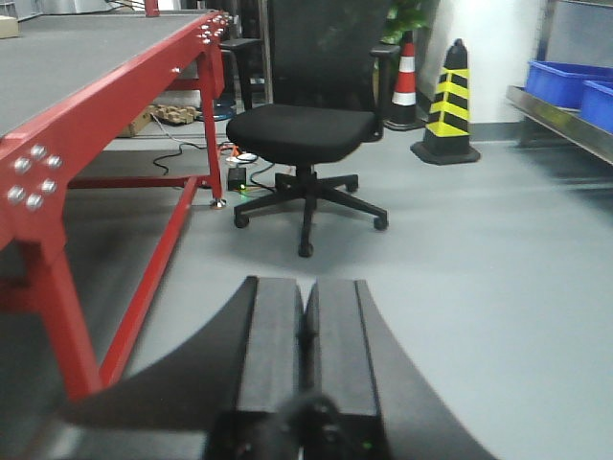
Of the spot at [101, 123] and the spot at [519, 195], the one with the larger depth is the spot at [519, 195].
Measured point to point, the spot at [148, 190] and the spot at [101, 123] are 151 centimeters apart.
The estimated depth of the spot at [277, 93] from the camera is 200 centimeters.
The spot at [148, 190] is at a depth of 228 centimeters.
